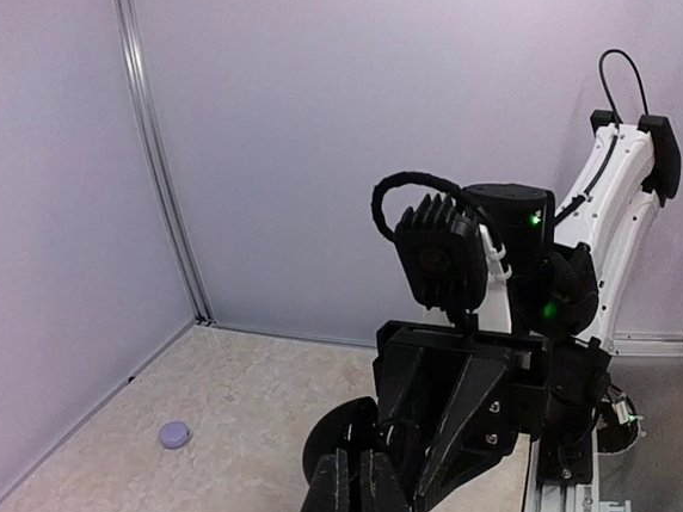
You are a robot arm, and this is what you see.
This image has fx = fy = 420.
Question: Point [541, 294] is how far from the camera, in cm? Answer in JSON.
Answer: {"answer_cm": 28.4}

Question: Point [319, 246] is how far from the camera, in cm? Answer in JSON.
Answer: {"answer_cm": 76.7}

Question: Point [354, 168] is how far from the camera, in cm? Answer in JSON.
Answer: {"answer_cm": 67.6}

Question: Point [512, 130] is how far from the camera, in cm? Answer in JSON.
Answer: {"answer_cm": 55.0}

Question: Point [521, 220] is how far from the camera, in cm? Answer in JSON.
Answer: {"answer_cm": 25.1}

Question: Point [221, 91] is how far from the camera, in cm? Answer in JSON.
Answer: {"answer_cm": 70.8}

